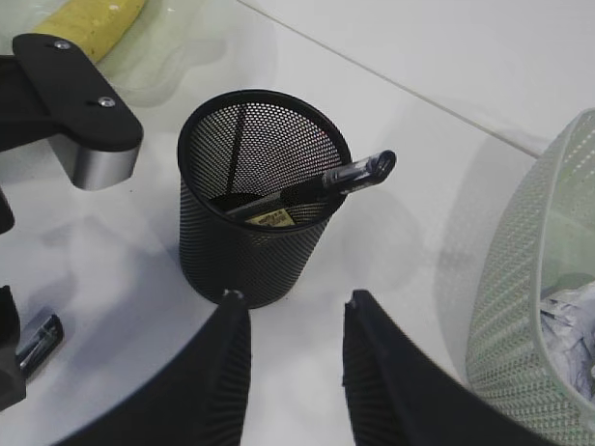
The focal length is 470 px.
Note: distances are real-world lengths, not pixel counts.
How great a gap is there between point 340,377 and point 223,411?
208mm

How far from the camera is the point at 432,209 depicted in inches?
14.10

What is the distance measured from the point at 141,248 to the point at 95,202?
4.5cm

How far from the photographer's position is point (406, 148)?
15.15 inches

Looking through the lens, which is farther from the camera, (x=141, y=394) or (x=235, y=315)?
(x=235, y=315)

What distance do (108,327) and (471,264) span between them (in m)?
0.242

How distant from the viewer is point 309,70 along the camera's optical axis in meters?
0.408

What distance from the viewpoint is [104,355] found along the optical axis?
0.853 feet

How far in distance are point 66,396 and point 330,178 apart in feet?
0.573

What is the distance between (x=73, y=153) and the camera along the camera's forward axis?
0.514ft

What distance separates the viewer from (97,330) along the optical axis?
0.871ft

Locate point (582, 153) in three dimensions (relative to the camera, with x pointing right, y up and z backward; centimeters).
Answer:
(20.3, 4.9, -33.7)

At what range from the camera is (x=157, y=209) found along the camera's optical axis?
30.9 centimetres

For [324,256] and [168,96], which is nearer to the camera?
[324,256]

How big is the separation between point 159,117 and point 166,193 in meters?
0.068

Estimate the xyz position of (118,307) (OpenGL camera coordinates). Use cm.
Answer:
(-10.2, -4.8, -27.4)

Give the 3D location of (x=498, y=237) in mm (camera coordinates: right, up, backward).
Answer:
(134, -10, -317)

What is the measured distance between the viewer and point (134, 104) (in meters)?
0.347

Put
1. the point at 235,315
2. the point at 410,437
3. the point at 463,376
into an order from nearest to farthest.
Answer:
1. the point at 410,437
2. the point at 235,315
3. the point at 463,376

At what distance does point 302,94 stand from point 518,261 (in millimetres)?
218

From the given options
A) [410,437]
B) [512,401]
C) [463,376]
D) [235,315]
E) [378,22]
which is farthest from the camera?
[378,22]

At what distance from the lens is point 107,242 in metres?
0.292
